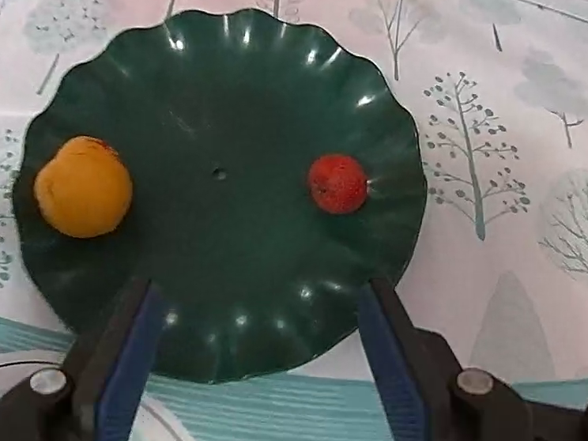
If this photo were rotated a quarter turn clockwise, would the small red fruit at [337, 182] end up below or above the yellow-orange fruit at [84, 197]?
below
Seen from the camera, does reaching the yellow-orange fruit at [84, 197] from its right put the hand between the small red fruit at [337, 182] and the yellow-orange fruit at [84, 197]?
yes
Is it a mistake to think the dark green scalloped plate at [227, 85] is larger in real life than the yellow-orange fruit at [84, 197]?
no
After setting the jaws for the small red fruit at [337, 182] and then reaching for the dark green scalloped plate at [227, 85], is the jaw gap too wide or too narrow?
too narrow
